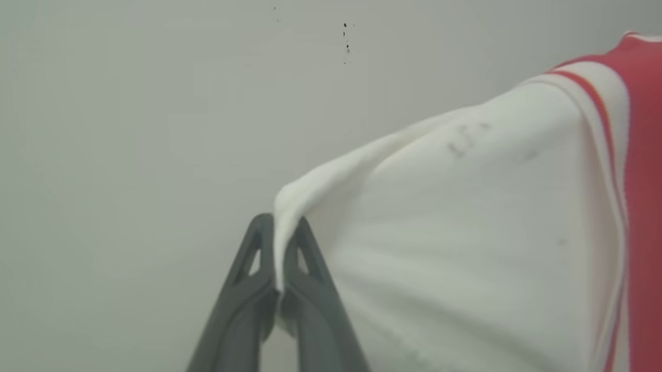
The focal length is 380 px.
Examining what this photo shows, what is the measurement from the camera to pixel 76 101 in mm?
425

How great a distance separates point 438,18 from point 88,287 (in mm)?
573

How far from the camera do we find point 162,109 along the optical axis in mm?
450

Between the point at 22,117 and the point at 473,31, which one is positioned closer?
the point at 22,117

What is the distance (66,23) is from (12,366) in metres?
0.45

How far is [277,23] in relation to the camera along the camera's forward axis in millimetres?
470

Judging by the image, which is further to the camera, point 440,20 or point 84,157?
point 440,20

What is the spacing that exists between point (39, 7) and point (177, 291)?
0.37 metres

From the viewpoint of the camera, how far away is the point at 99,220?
450 mm

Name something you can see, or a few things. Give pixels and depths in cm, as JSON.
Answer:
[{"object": "pale grey wall", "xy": [67, 124], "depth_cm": 42.6}]

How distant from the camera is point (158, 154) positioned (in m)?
0.46

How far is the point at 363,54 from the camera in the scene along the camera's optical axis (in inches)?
19.72

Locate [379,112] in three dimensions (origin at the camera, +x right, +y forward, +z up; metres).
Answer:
(0.062, 0.515, 0.096)

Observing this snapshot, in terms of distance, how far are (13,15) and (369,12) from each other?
1.343 feet

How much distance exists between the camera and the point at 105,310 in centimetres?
46.7

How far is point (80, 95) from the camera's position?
42.4 cm

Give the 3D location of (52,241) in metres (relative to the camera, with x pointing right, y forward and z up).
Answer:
(-0.348, 0.439, -0.070)
